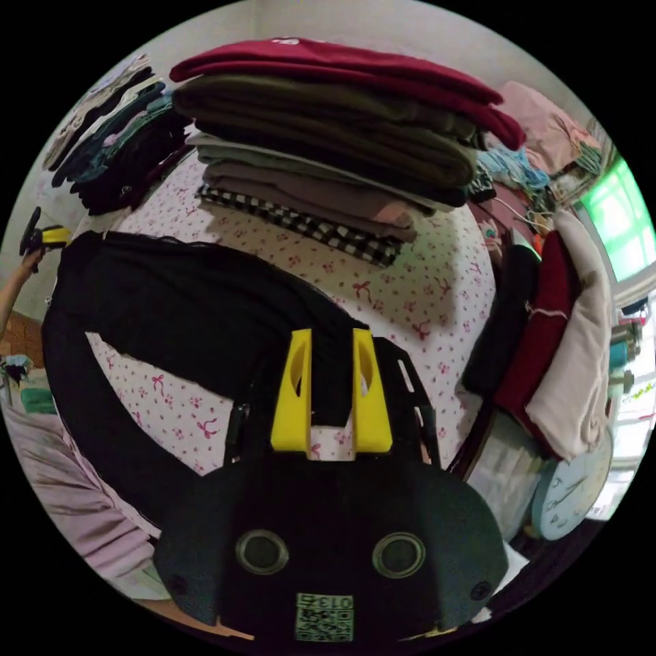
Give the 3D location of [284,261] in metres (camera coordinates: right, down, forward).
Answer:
(-0.069, -0.110, 0.280)

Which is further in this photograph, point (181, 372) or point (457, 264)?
point (457, 264)

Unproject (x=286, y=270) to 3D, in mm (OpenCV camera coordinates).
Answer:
(-64, -93, 278)

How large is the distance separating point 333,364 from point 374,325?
8.8cm

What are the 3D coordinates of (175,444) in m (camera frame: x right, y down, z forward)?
(-0.239, 0.174, 0.210)

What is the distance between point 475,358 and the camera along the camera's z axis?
248 millimetres

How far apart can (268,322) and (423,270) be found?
268 mm

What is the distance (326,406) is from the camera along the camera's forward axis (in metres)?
0.225

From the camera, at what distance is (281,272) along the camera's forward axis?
0.263 m

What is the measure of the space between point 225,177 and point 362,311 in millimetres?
316

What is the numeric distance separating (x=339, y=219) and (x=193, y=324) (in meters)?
0.258

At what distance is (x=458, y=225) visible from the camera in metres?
0.340

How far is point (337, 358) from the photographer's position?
0.774 feet

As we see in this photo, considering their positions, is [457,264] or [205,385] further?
[457,264]

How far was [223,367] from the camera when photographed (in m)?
0.231

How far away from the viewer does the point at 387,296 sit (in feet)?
0.933

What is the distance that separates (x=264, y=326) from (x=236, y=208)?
239 millimetres

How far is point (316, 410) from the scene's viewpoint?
0.737 feet

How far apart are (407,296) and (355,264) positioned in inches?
3.85

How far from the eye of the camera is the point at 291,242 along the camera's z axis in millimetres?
288
